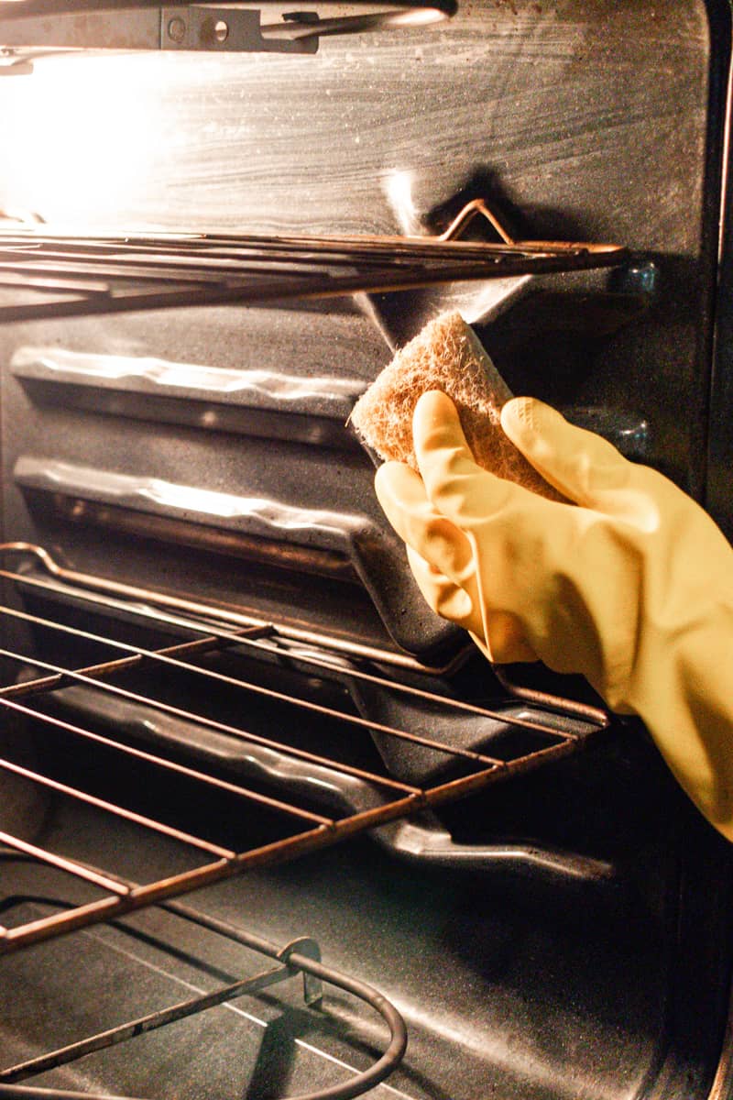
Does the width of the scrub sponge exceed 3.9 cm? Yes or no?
Yes.
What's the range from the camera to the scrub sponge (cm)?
78.5
